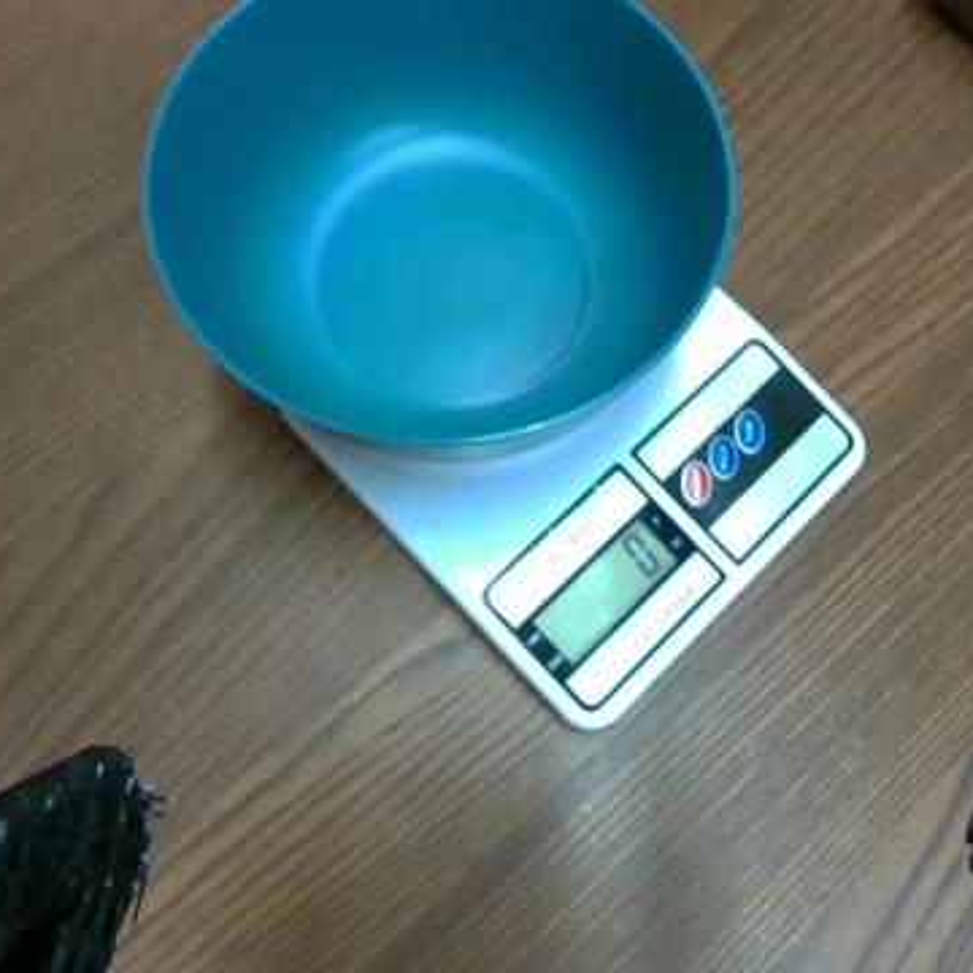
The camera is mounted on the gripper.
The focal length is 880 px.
Is the blue bowl at pixel [436, 220] on the left or right of the gripper as seen in the photo?
Answer:
left
How far must I push the gripper forward so the fingertips line up with the scale at pixel [650, 566] (metres)? Leave out the unit.
Answer:
0.192
Is the target, the scale at pixel [650, 566], left or right of where the fingers are?
Answer:
right
How far forward of the tool tip is the blue bowl at pixel [436, 220], along the tool axis (metres)? Leave out the unit.
Answer:
0.251
